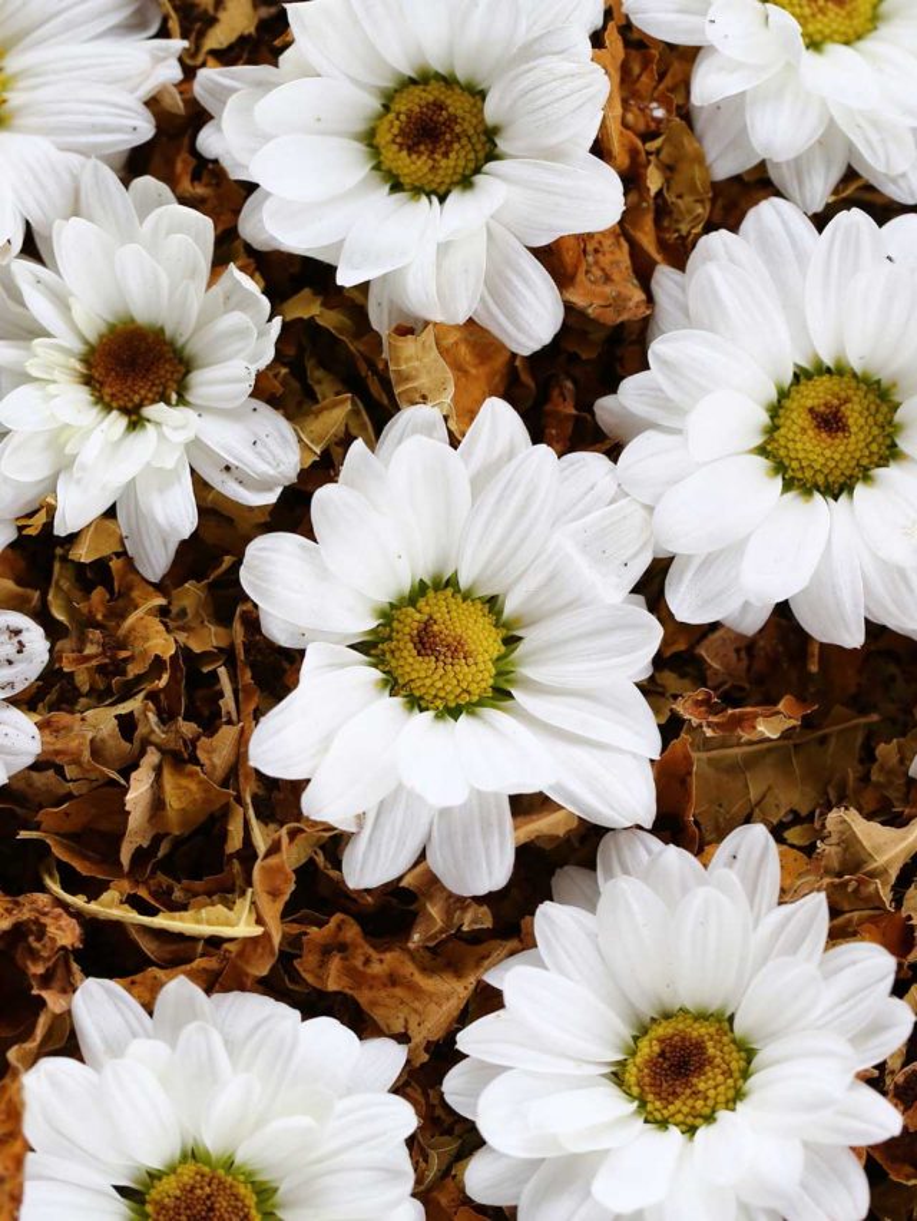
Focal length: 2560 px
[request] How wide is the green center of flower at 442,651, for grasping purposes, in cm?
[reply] 1.6 cm
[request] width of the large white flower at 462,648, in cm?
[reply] 5.9 cm
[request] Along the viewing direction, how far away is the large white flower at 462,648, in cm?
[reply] 32.1 cm
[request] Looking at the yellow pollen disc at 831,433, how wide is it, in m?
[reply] 0.017 m
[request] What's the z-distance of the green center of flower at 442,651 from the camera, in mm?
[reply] 320 mm
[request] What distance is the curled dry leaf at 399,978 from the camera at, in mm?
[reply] 329 mm
